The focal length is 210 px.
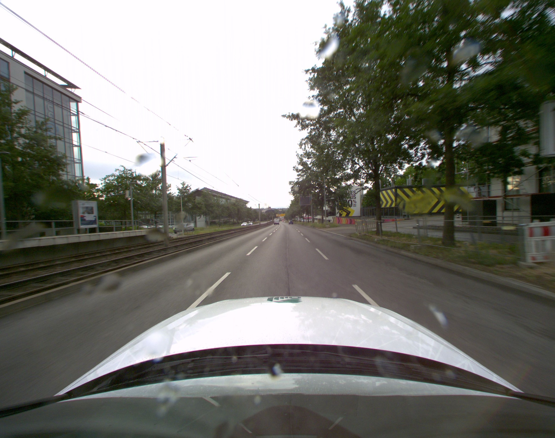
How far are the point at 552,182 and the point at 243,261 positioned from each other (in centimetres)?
1829

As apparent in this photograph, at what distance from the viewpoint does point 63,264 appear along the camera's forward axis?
343 inches

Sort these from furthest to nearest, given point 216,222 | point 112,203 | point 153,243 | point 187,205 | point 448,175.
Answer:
point 216,222 → point 187,205 → point 112,203 → point 153,243 → point 448,175

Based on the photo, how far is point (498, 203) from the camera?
16.0 meters

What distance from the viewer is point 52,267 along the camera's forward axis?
8285mm

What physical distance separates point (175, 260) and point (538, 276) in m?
10.3

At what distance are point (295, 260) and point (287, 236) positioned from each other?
35.2 feet

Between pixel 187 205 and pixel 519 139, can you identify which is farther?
pixel 187 205

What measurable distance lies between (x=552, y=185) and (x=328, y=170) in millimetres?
12961

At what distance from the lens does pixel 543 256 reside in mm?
5248

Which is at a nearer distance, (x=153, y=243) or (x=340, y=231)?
(x=153, y=243)

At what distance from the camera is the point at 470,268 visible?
553cm

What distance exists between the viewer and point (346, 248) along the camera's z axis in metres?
10.6

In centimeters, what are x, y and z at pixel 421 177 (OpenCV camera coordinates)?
(779, -220, 1150)

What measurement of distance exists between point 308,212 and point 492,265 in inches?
2017

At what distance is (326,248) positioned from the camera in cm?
1063

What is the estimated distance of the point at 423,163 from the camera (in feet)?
37.4

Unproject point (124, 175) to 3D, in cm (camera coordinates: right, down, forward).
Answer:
(-2441, -644, 3231)

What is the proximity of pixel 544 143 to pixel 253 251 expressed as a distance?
9513mm

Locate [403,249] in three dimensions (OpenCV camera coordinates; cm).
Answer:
(526, 133, 891)

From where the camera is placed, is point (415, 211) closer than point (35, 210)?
No

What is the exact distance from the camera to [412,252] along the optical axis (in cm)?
805

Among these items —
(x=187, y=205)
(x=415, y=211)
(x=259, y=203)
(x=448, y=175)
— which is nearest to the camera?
(x=448, y=175)
